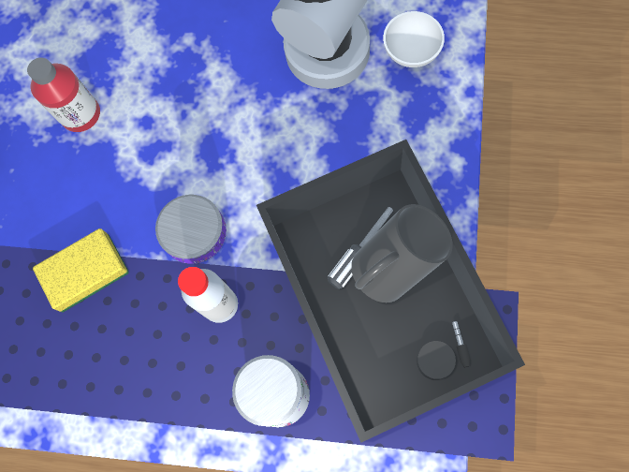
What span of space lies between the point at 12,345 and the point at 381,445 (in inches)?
18.83

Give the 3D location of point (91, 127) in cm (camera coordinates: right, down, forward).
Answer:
(-30.8, -14.9, 95.5)

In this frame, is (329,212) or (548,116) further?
(548,116)

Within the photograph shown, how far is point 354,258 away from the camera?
32.58 inches

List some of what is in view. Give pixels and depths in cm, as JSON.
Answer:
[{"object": "can", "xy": [270, 391], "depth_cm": 72.6}, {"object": "bottle", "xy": [63, 95], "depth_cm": 87.2}, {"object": "screwdriver", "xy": [345, 261], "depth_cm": 84.6}]

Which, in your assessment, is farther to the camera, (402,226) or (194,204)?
(194,204)

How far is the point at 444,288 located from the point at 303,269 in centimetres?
17.9

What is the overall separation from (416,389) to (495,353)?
0.345ft

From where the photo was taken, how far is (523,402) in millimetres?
1516

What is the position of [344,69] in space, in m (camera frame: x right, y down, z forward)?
(0.041, -0.222, 0.910)

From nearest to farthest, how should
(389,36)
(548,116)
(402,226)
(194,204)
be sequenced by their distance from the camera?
(402,226) → (194,204) → (389,36) → (548,116)

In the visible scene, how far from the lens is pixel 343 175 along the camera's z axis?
83.2 cm

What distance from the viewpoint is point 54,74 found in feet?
2.807

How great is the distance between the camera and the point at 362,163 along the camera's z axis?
82.8 centimetres

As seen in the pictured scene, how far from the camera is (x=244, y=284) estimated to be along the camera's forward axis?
34.44 inches

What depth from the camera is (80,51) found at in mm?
991

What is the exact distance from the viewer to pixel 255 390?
72.8 cm

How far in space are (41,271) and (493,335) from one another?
0.563 metres
